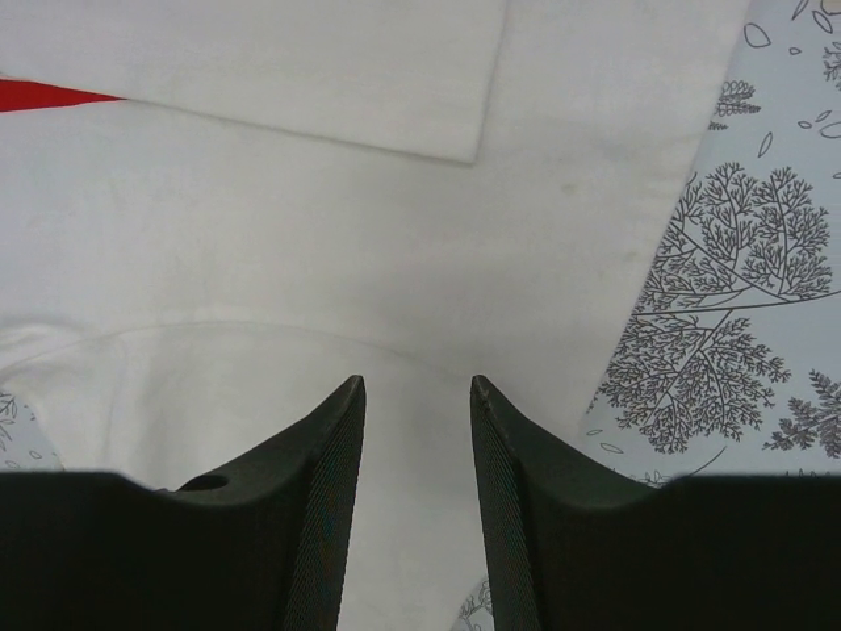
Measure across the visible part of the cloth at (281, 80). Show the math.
Physical size ≈ 15.8 cm
Endpoints: (37, 80), (489, 80)
Apparent size = 489 - 37 = 452 px
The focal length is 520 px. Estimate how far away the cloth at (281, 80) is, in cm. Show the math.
Depth = focal length * physical size / apparent size = 520 * 15.8 / 452 = 18.2 cm
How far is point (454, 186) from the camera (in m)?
0.177
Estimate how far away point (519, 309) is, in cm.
18.7
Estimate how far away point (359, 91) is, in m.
0.171
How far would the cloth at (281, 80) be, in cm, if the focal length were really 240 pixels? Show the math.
Depth = focal length * physical size / apparent size = 240 * 15.8 / 452 = 8.4 cm
